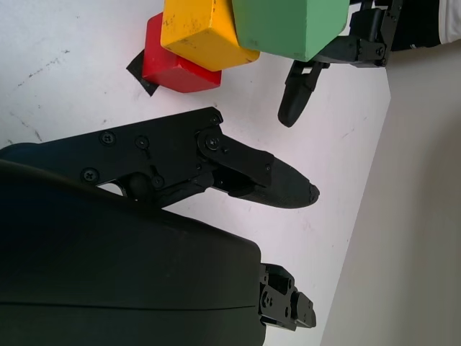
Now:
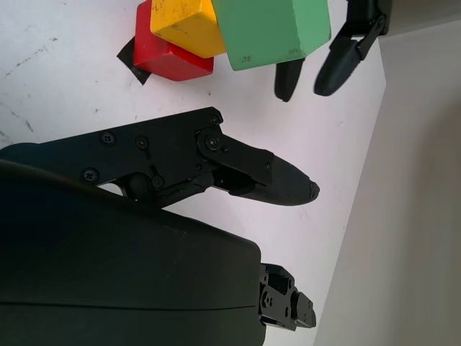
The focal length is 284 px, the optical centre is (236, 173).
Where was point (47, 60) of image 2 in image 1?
[59, 72]
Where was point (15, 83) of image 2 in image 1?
[26, 94]
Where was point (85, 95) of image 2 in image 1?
[94, 106]
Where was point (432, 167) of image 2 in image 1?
[437, 180]
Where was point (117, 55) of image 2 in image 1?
[127, 68]
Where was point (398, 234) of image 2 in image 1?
[402, 248]
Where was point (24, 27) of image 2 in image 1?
[38, 39]
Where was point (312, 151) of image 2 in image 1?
[317, 163]
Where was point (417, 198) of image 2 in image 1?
[421, 211]
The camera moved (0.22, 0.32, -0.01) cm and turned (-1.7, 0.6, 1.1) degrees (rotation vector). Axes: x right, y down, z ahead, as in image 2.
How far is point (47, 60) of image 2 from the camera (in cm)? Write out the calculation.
Same point in image 1: (59, 72)
Lens distortion: small
With the camera's turn undone = (59, 72) rotated by (1.7, -0.6, -1.1) degrees = (51, 65)
Parallax in y = 65 - 60 = 5 px, too small to triangulate
Depth by eye ~ 18.2 cm
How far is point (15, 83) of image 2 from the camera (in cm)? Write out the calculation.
Same point in image 1: (26, 94)
Lens distortion: small
With the camera's turn undone = (26, 94) rotated by (1.7, -0.6, -1.1) degrees = (18, 88)
Parallax in y = 88 - 83 = 5 px, too small to triangulate
Depth by eye ~ 17.0 cm
